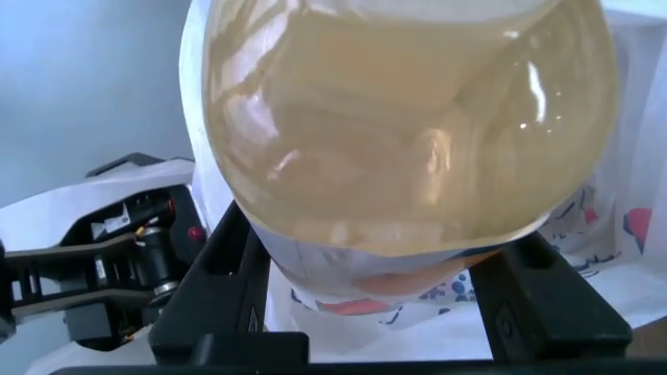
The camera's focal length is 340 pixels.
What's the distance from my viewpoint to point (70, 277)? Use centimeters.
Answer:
66.2cm
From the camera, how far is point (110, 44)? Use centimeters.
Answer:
111.0cm
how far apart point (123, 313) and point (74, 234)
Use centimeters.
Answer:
21.8cm
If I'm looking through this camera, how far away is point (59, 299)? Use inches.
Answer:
24.0in
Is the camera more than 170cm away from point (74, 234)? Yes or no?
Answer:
no
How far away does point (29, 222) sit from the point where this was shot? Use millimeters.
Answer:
756mm
